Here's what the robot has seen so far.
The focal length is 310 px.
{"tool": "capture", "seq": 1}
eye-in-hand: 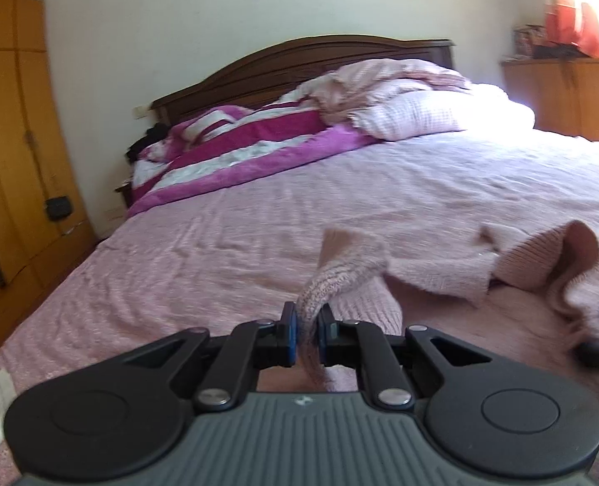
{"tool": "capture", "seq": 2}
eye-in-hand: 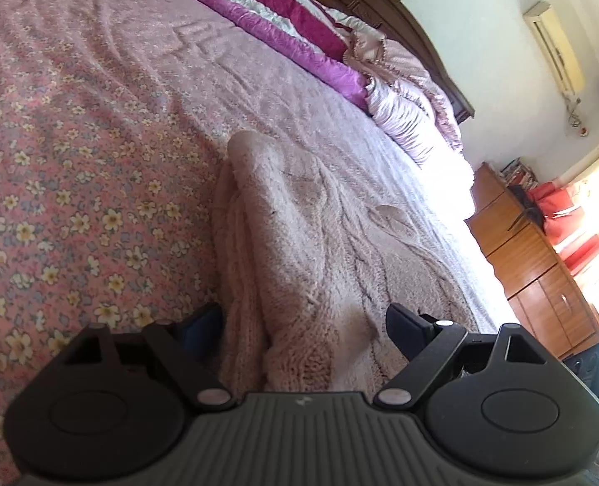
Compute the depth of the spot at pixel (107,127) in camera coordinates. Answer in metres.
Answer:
0.17 m
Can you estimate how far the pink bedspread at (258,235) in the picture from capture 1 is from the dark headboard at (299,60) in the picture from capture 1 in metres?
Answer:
1.66 m
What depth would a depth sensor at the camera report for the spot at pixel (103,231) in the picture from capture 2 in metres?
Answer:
0.13 m
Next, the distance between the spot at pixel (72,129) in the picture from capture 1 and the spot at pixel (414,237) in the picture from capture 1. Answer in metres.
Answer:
2.65 m
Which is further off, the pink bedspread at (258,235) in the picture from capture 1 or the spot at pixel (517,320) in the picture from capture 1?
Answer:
The pink bedspread at (258,235) in the picture from capture 1
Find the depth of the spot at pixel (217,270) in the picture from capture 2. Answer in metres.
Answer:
0.16 m
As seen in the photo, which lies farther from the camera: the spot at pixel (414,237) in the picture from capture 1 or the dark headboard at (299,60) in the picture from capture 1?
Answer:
The dark headboard at (299,60) in the picture from capture 1
